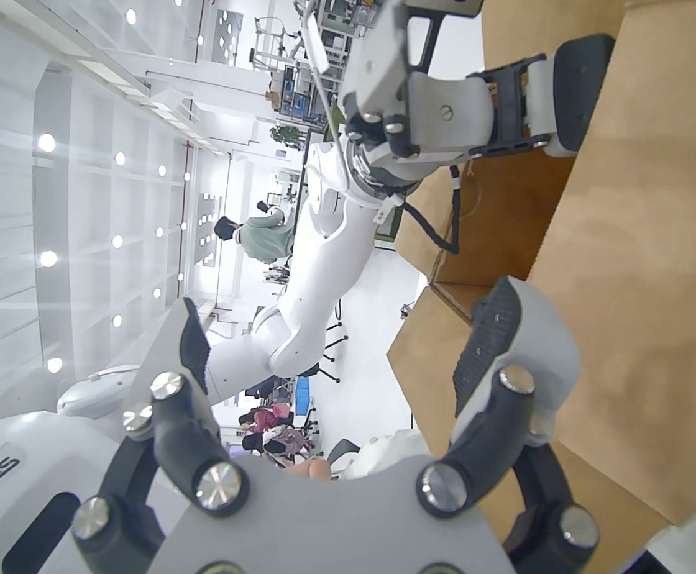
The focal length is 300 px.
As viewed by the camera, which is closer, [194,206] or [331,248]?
[331,248]

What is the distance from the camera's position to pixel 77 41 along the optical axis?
303.3 cm

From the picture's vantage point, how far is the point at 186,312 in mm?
104

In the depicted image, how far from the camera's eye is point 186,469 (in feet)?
0.20

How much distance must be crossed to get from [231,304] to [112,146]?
345.0 cm

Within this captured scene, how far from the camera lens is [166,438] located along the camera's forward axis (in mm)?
65

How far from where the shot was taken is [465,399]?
0.08 metres

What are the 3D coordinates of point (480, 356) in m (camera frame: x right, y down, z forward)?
(0.038, 0.021, 0.086)

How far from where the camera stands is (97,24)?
3.38 metres

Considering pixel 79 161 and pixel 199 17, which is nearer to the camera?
pixel 79 161

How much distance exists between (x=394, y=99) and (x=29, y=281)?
5.26 metres

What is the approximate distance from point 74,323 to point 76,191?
1.90 metres

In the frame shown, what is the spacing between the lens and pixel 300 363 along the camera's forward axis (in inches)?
18.26

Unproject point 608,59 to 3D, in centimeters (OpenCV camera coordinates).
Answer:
(13.3, -11.6, 13.5)

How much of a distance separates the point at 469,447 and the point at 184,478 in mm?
61

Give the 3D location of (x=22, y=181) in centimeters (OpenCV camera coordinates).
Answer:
(-390.7, -126.9, 316.7)

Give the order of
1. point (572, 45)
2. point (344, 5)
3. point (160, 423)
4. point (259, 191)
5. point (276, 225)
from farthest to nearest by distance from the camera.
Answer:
point (259, 191), point (344, 5), point (276, 225), point (572, 45), point (160, 423)

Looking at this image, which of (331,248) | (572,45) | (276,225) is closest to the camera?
(572,45)

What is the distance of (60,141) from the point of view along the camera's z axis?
351.4 centimetres

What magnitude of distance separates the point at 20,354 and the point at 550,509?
5.46 m

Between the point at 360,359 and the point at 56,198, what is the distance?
440.9cm

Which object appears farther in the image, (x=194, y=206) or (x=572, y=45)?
(x=194, y=206)

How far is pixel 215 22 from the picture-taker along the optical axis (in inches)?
199.93
